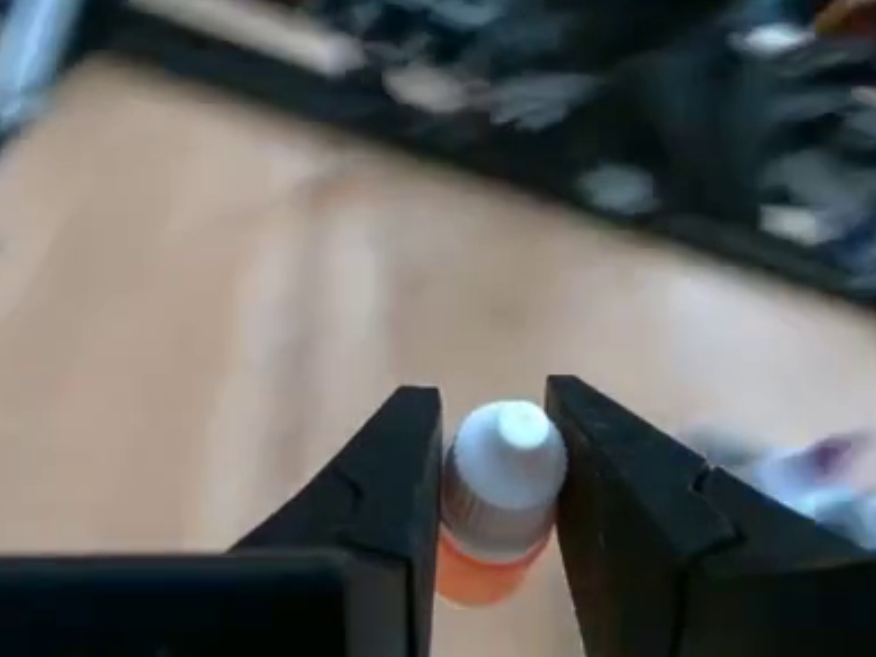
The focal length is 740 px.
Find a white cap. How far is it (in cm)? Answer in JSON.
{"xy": [504, 468], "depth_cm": 8.7}
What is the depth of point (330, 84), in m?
0.54
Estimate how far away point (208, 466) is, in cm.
28.7
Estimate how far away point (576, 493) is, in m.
0.09
